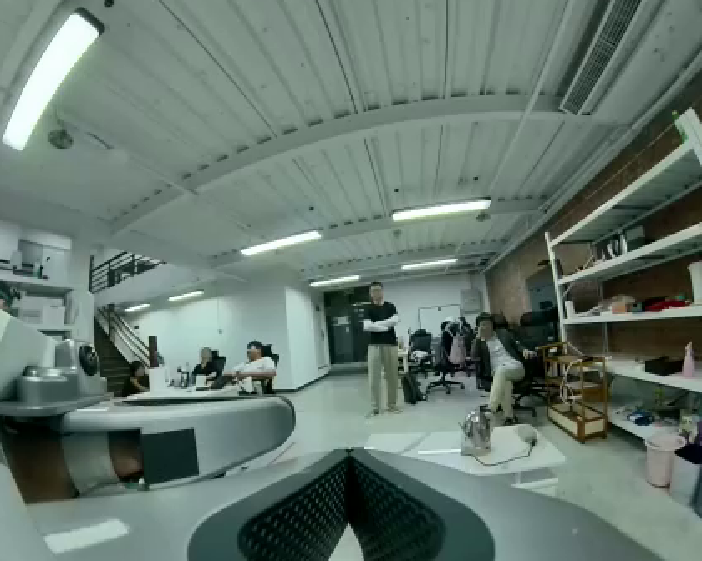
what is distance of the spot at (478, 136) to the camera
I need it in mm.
~2267 millimetres.
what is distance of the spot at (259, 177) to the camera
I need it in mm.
~2658 millimetres.
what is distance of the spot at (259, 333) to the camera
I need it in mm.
~5287 millimetres.
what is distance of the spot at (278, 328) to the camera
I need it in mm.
~5248 millimetres.
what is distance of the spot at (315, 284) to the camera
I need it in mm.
~5903 millimetres.
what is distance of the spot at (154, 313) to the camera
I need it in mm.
~5785 millimetres.
